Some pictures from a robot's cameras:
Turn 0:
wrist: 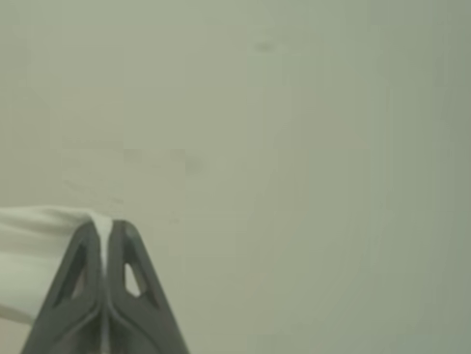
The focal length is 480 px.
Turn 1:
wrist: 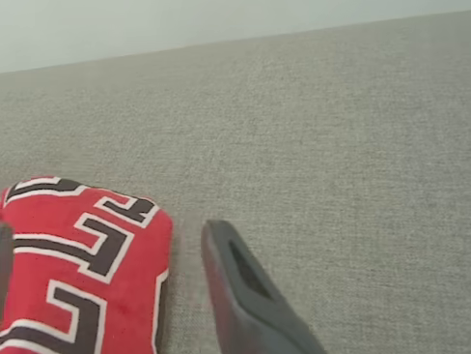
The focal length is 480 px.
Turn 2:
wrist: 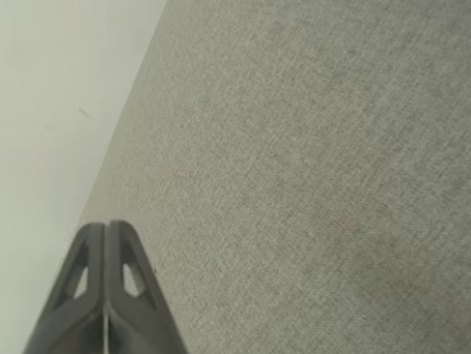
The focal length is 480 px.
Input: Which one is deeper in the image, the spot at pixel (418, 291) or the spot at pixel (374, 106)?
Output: spot at pixel (374, 106)
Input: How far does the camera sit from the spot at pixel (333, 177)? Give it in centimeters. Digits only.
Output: 19.7
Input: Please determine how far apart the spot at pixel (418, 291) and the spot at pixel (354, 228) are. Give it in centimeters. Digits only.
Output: 3.4
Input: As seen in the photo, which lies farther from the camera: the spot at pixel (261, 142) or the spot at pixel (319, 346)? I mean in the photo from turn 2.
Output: spot at pixel (261, 142)
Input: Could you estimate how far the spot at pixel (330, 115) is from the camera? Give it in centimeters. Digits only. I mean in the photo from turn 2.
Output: 20.7
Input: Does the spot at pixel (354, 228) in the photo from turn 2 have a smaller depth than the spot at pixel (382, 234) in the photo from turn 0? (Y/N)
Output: Y.
